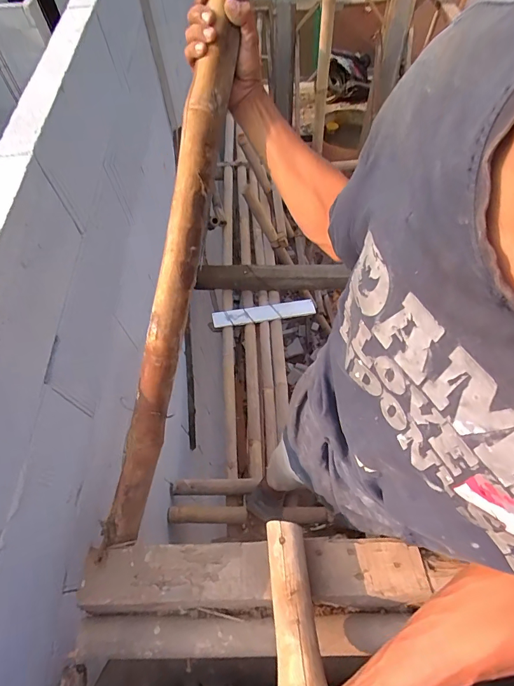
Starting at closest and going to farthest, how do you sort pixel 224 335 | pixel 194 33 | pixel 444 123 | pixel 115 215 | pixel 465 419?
pixel 444 123
pixel 465 419
pixel 194 33
pixel 115 215
pixel 224 335

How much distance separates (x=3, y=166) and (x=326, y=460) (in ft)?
2.378

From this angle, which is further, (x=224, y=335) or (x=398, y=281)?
(x=224, y=335)

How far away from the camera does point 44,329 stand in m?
0.681

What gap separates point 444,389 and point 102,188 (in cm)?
110.6

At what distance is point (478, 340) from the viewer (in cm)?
22.0

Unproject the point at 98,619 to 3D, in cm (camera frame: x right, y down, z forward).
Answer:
(-23.2, 40.4, 54.8)

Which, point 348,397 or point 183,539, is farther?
point 183,539

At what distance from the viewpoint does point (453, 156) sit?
0.216 meters

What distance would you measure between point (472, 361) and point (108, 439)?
3.202ft

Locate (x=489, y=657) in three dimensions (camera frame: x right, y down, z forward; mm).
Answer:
(198, 267, 318)

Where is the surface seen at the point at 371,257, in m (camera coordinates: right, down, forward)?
(0.088, -0.066, 0.288)

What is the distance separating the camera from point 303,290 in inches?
79.22

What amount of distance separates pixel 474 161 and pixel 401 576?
21.50 inches

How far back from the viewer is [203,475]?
2639 millimetres

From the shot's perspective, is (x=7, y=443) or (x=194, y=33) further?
(x=7, y=443)

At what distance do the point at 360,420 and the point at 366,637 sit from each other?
353 mm

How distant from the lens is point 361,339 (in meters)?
0.319

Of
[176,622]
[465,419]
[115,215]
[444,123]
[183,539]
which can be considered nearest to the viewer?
[444,123]

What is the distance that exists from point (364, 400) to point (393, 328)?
0.114 meters

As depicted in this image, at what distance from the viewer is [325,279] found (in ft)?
6.179

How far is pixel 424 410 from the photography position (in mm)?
280

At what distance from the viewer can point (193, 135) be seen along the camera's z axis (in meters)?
0.495
